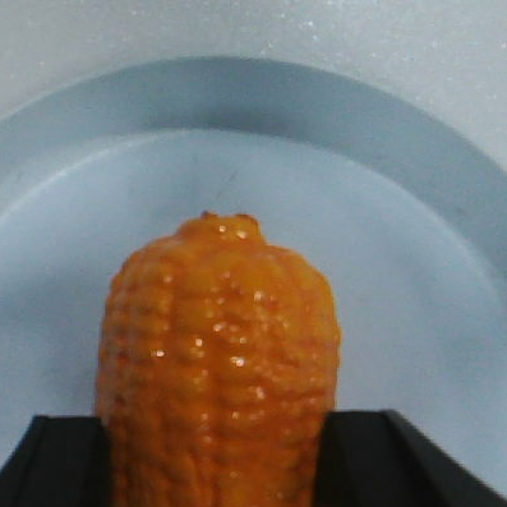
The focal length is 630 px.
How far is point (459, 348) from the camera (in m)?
0.16
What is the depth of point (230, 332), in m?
0.10
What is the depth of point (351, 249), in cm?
15.8
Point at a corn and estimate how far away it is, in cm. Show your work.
Location: (216, 382)
Edge pixels: (97, 412), (323, 414)
Size in pixels = sqrt((323 - 97)**2 + (414 - 412)**2) = 226 px
Physical size ~ 4.0 cm
Depth = focal length * physical size / size in pixels = 630 * 4.0 / 226 = 11.2 cm
